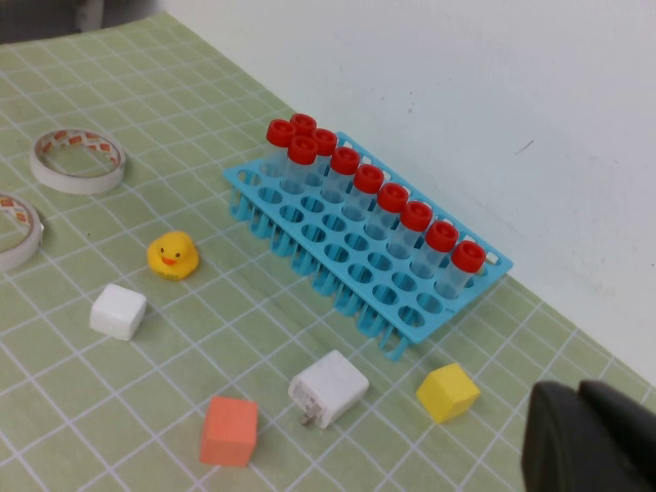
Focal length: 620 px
In the picture, is moving to the yellow cube @ (448, 392) from the centre a move away from or towards the left edge?
Away from
Which way should I slide the crop box to centre the yellow cube @ (448, 392), left or right?
Right
